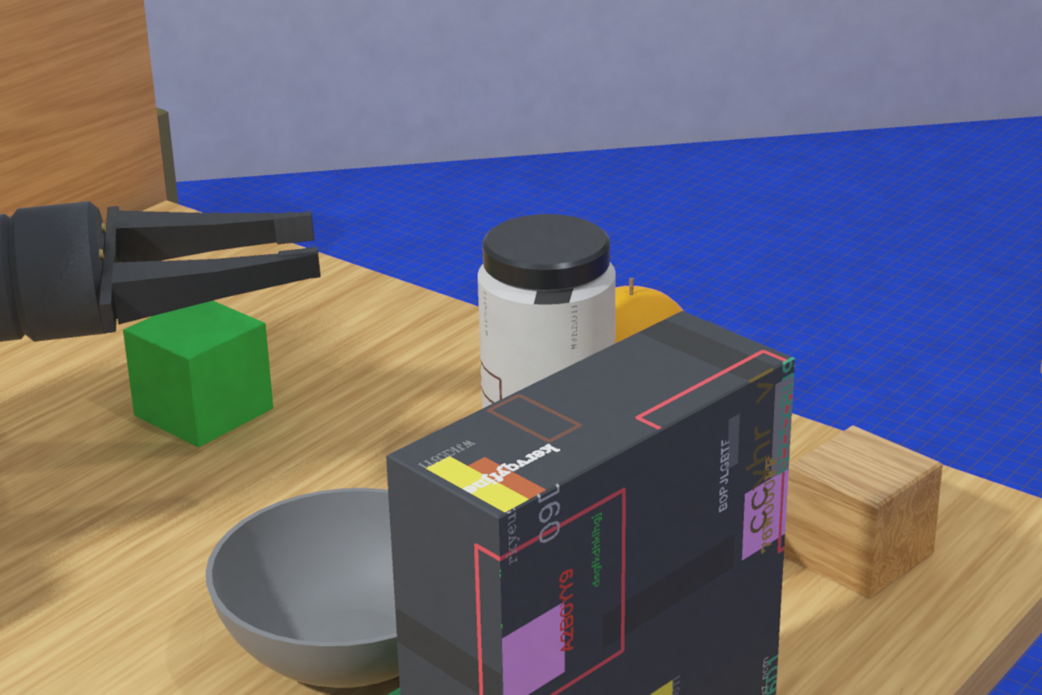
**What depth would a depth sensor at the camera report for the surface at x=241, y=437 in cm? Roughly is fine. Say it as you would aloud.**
One hundred ten centimetres.

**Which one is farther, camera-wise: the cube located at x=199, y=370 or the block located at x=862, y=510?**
The cube.

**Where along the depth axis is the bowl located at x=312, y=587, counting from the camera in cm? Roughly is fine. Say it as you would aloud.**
Ninety-four centimetres.

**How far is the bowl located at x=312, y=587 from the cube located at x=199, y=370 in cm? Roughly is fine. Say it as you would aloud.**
Eighteen centimetres.

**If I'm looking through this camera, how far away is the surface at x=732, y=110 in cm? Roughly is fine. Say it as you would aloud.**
Three hundred seventy-seven centimetres.

